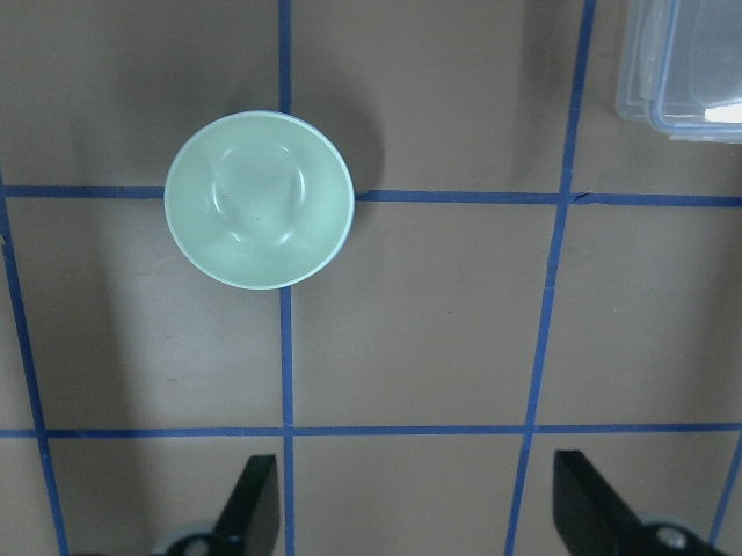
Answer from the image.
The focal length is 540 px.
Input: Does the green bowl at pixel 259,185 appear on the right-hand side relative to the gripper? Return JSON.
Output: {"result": false}
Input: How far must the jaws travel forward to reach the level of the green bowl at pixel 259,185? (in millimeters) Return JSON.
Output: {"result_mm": 302}
